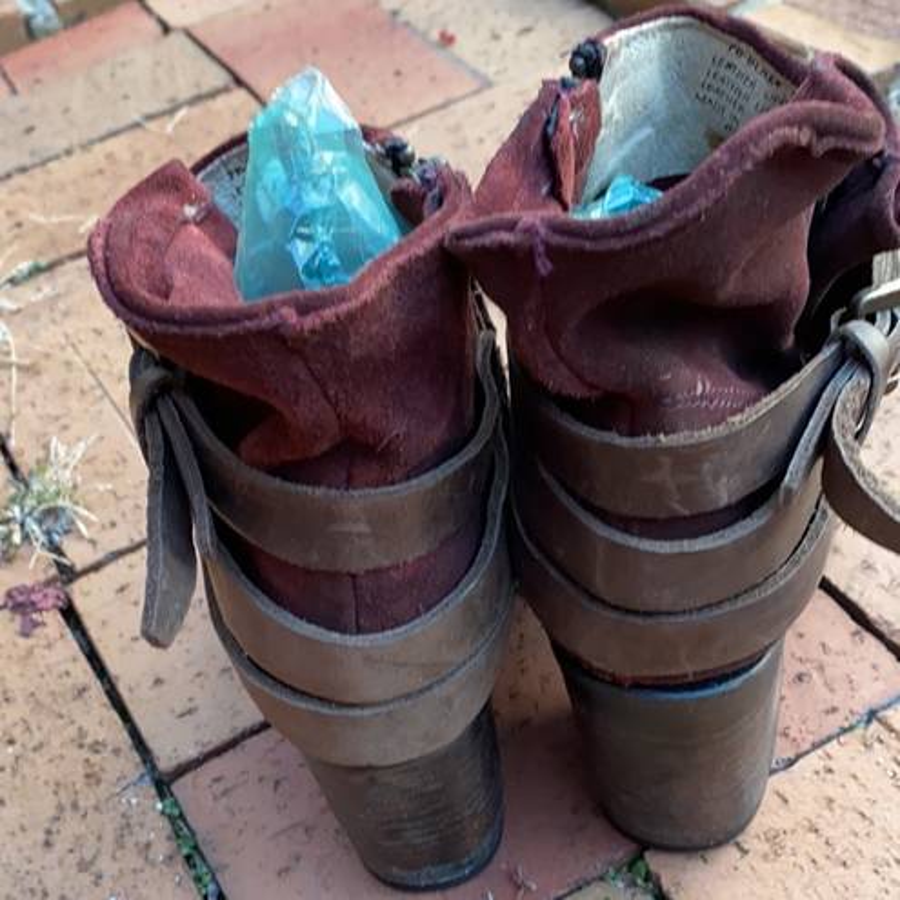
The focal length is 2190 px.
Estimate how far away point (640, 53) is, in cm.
65.5
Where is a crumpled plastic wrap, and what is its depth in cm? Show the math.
Location: (310, 195)
Endpoints: (304, 288), (315, 70)
Apparent size = √((315 - 304)² + (288 - 70)²) = 218 px
Physical size ≈ 6.2 cm
Distance = focal length · physical size / apparent size = 2190 · 6.2 / 218 = 62.3 cm
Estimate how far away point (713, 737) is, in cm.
69.1
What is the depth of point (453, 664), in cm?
65.5
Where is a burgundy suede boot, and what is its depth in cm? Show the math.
Location: (330, 499)
Endpoints: (220, 150), (450, 880)
Apparent size = √((450 - 220)² + (880 - 150)²) = 765 px
Physical size ≈ 21.7 cm
Distance = focal length · physical size / apparent size = 2190 · 21.7 / 765 = 62.1 cm
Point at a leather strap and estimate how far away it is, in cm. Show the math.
Location: (284, 502)
Endpoints: (150, 502), (484, 488)
Apparent size = √((484 - 150)² + (502 - 488)²) = 334 px
Physical size ≈ 9.5 cm
Distance = focal length · physical size / apparent size = 2190 · 9.5 / 334 = 62.3 cm
